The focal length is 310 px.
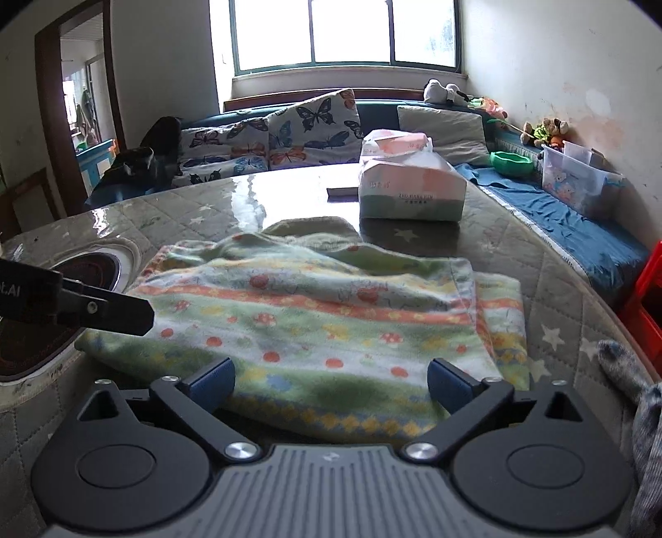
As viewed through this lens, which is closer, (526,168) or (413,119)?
(526,168)

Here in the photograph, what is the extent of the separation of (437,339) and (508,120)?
2432mm

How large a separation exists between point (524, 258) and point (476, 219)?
0.090 metres

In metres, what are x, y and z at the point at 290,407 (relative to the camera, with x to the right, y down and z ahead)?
(-0.020, 0.060, 0.142)

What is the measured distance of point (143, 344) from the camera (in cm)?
16.8

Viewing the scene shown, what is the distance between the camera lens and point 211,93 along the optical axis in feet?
5.435

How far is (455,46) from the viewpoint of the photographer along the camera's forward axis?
2092mm

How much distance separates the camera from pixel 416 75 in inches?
86.24

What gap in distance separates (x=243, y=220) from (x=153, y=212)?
19.4 centimetres

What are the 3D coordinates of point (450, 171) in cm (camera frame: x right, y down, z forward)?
(13.2, -12.7, 30.5)

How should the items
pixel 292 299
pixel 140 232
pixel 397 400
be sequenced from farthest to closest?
pixel 140 232 → pixel 292 299 → pixel 397 400

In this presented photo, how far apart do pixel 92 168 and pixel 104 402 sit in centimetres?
369.6

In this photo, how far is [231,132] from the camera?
1.620 metres

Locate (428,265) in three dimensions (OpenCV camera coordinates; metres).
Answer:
(0.078, -0.016, 0.237)

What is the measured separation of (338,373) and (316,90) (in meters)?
2.343

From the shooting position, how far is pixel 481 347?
163 millimetres

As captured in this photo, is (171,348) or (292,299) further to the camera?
(292,299)

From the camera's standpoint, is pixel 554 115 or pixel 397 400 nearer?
pixel 397 400

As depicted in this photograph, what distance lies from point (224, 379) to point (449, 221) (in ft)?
1.010

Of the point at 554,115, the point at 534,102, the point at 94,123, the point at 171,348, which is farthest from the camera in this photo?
the point at 94,123

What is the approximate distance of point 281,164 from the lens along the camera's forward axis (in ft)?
5.325

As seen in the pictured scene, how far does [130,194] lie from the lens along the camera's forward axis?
50.76 inches

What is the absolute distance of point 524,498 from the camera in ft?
0.117
